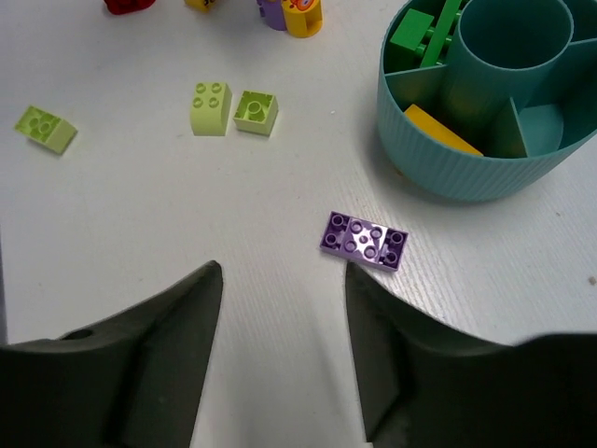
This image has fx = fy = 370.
Q: The yellow block at x=303, y=16 stays where it is. Does the lime green studded brick at x=42, y=126 need to be moved left or right to reach it?
1. left 2. right
A: 2
Q: As pictured, are the gripper fingers to the left or the right of the purple brick at x=357, y=240?
1. right 2. left
A: 2
Q: In this image, should the gripper shift left or right to widen the gap between itself and the round teal ribbed plastic bowl at x=451, y=173?
1. right 2. left
A: 2
Q: With the round teal ribbed plastic bowl at x=451, y=173 as the fixed target, is the yellow block at x=303, y=16 moved down or up in the image?
1. up 2. down
A: 2
